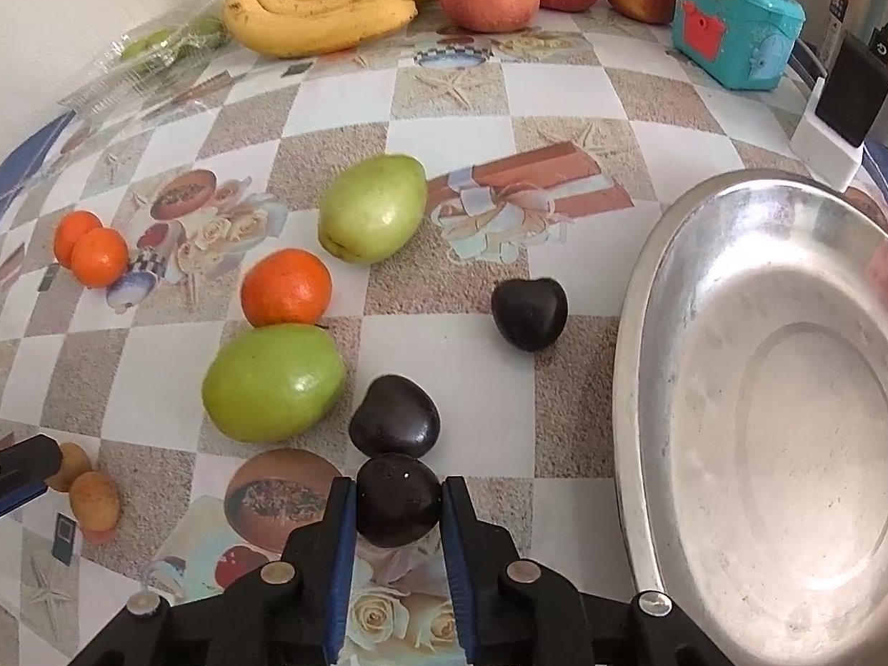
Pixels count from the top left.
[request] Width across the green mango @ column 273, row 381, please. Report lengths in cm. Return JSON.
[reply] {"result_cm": 4.9}
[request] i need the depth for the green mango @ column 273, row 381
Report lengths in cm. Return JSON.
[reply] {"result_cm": 13.2}
